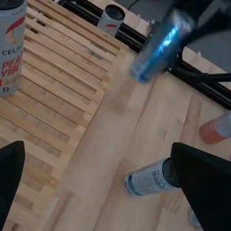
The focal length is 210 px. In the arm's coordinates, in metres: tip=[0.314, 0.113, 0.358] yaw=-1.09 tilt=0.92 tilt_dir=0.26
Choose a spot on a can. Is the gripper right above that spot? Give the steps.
Can: pixel (160, 41)
Where the gripper would land: (41, 217)
Offset right in the picture ≈ 0.165 m
Offset up in the picture ≈ 0.276 m
Picture right, in the arm's axes = (cos(yaw), sin(yaw)) = (cos(-1.09), sin(-1.09)) = (0.462, -0.887)
Picture up, in the arm's axes = (-sin(yaw), cos(yaw)) = (0.887, 0.462)
Move = offset right × picture right + offset up × picture up = 0.165 × (0.462, -0.887) + 0.276 × (0.887, 0.462) = (0.321, -0.019) m
Goal = tip + move = (0.314, 0.113) + (0.321, -0.019) = (0.635, 0.094) m
Length of the move = √(0.321² + (-0.019)²) = 0.322 m
Lined up (within 0.02 m)? 0.322 ≥ 0.02, so no
